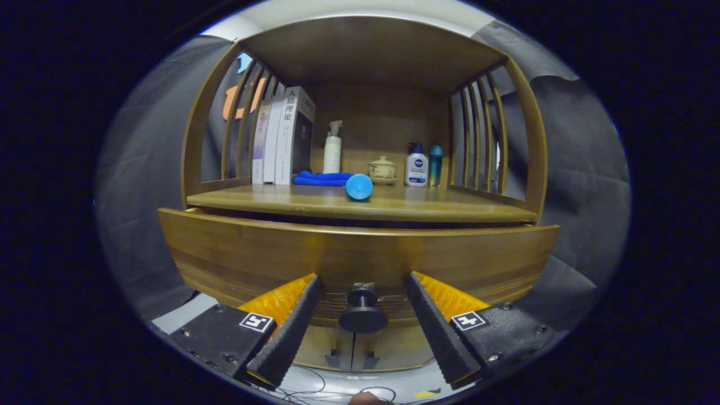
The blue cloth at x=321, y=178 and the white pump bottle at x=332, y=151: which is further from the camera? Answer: white pump bottle
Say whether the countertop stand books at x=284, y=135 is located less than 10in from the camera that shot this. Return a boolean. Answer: False
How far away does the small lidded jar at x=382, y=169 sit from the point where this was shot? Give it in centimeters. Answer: 43.7
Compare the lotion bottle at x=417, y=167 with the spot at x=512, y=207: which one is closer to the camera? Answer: spot at x=512, y=207
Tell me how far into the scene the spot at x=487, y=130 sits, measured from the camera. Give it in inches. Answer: 11.7
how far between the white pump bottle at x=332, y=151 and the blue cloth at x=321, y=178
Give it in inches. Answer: 4.9
